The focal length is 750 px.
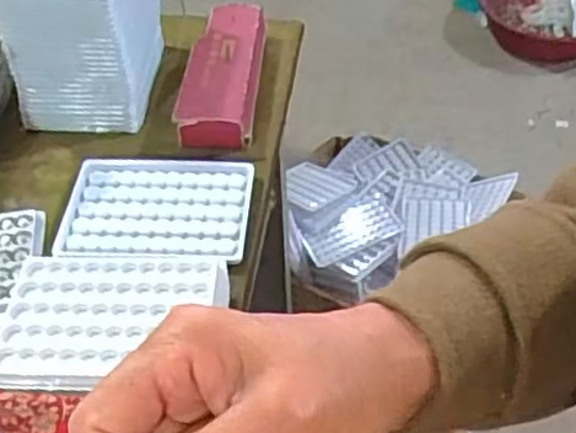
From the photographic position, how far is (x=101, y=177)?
0.557 m

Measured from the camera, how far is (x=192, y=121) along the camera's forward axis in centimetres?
56.6

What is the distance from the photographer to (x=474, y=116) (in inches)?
66.18

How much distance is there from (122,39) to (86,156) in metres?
0.096

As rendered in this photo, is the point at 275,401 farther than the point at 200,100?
No

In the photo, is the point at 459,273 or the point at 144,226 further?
the point at 144,226

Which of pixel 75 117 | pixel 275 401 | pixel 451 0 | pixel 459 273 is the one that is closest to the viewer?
pixel 275 401

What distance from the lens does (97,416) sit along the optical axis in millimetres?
235

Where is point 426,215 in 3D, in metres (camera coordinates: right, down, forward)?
(0.193, -0.001, 1.047)

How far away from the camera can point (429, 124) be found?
1691mm

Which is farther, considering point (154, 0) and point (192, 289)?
point (154, 0)

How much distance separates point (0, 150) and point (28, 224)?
9.5cm

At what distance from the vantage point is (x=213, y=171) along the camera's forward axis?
1.827 ft

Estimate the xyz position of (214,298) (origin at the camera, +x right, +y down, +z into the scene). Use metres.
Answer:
(-0.045, 0.050, 0.458)

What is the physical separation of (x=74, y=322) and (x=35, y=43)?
22.5 cm

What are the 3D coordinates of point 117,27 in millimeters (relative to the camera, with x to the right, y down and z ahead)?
(-120, -132, 529)

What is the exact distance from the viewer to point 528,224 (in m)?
0.317

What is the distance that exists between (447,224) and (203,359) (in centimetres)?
85.4

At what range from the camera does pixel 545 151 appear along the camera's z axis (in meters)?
1.662

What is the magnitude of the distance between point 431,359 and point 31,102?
0.429 metres

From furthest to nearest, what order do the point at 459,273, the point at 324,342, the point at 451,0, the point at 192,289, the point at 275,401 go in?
1. the point at 451,0
2. the point at 192,289
3. the point at 459,273
4. the point at 324,342
5. the point at 275,401

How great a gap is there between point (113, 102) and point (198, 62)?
80mm

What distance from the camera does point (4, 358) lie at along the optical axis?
16.57 inches
